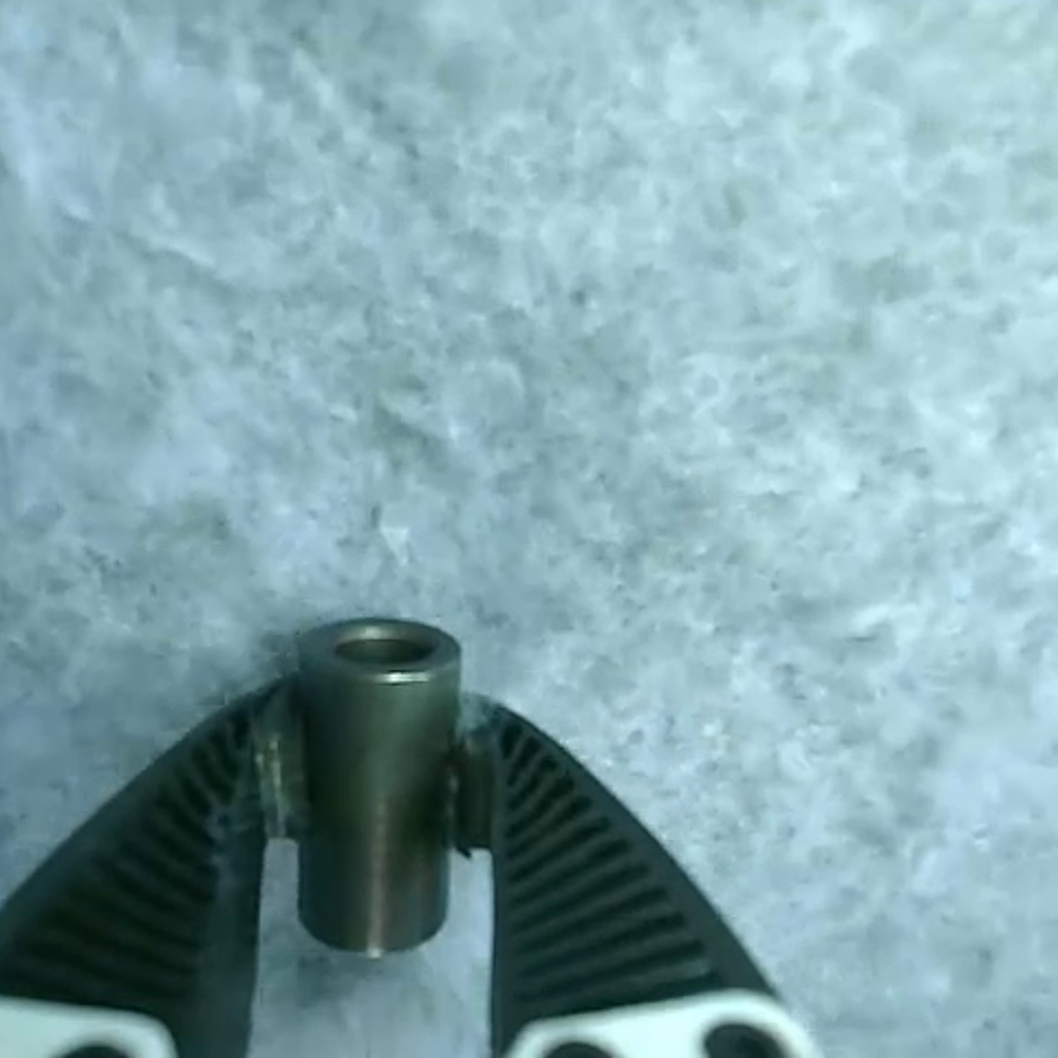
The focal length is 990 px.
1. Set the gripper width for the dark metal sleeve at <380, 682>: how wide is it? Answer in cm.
1.6cm.
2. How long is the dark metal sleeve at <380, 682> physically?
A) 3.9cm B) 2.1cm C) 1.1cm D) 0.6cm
A
